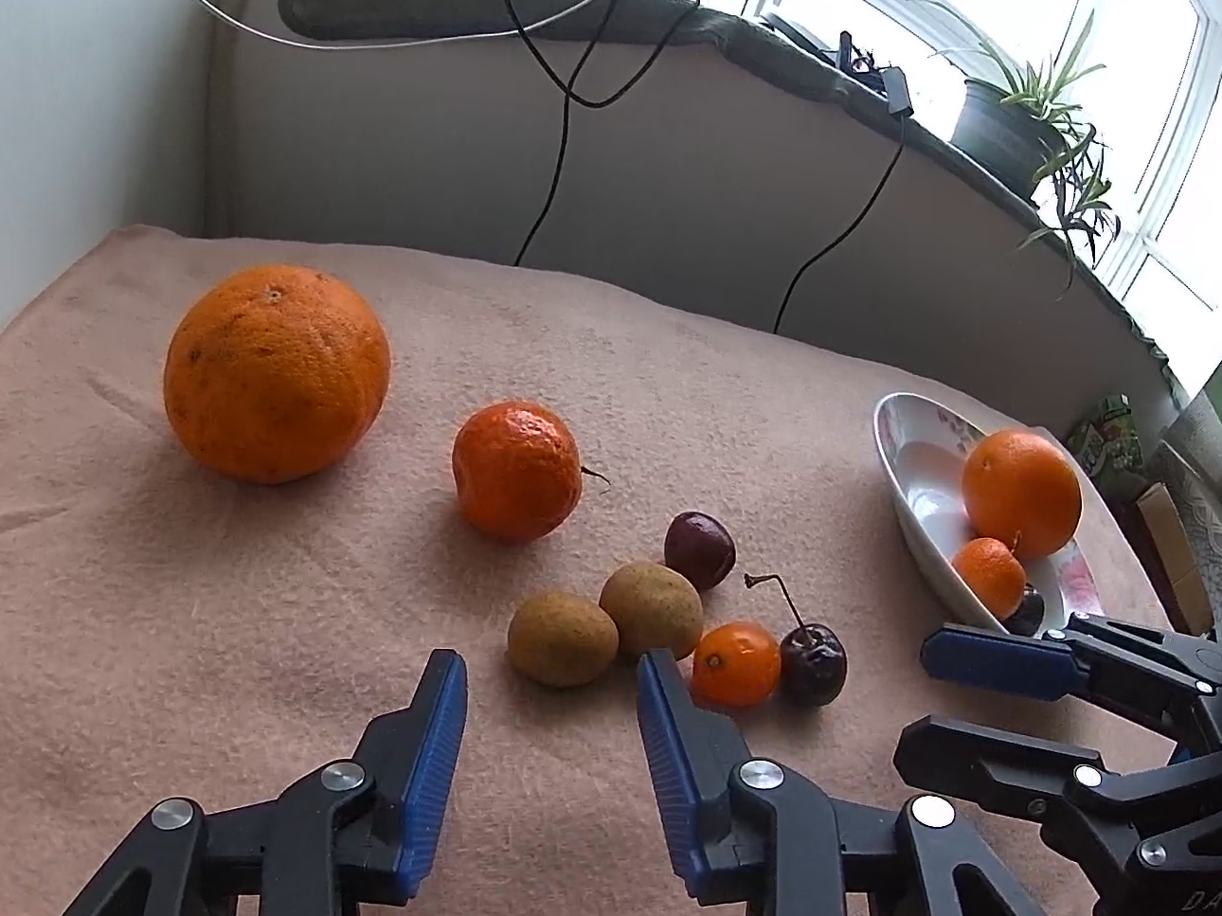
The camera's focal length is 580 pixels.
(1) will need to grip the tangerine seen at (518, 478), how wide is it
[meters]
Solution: About 0.036m, judging by the image.
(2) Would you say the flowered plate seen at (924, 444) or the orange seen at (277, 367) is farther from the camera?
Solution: Looks like the flowered plate.
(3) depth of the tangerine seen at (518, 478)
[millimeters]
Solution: 158mm or so.
